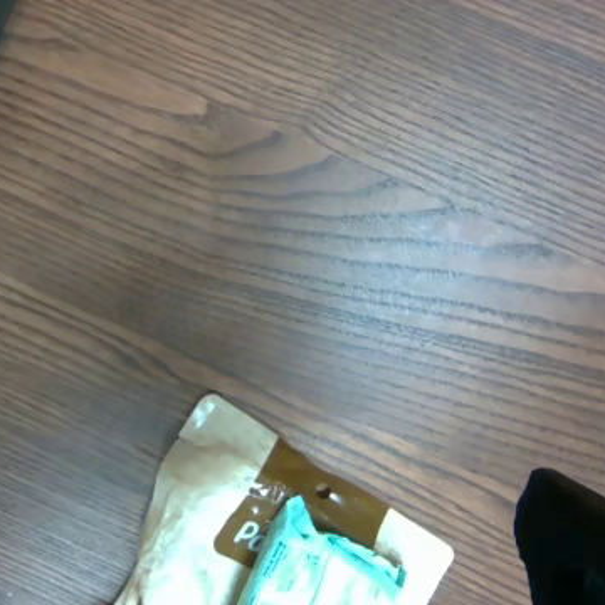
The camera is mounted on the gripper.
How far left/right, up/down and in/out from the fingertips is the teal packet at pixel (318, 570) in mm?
37 right, 146 down, 99 forward
